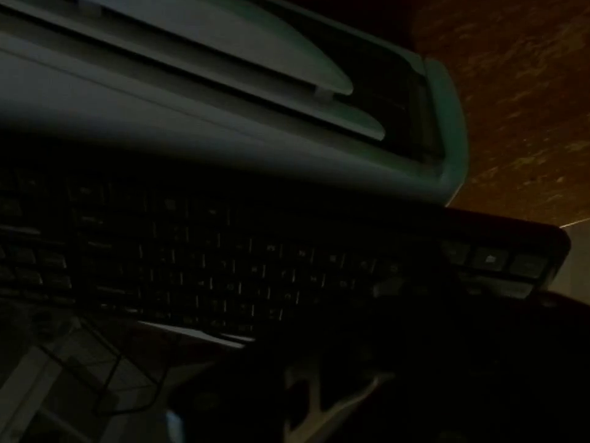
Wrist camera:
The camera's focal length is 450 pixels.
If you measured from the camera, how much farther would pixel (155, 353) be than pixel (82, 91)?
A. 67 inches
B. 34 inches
A
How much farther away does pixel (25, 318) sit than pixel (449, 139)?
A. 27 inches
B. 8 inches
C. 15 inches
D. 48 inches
D
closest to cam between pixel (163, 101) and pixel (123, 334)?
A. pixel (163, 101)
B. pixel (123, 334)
A
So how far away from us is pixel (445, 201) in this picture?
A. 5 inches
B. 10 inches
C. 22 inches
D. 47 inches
B
